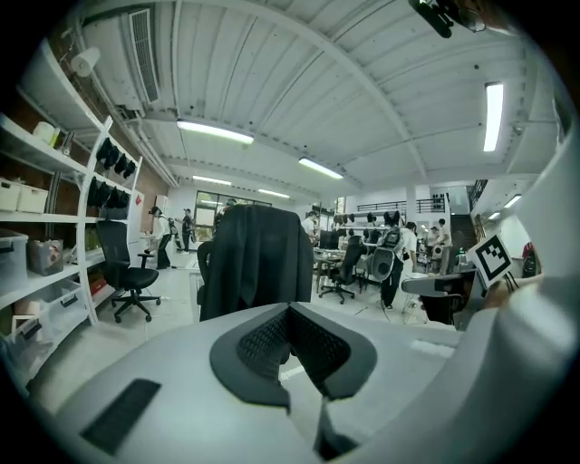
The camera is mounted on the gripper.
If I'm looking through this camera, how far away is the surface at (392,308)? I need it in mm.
1876 millimeters
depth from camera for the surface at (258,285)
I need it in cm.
45.3 centimeters
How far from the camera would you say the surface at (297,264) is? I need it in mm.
559 millimeters
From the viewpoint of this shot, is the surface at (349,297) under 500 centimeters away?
Yes
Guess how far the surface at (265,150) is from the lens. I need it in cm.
290.5 centimeters
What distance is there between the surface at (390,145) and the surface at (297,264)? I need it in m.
2.965 meters
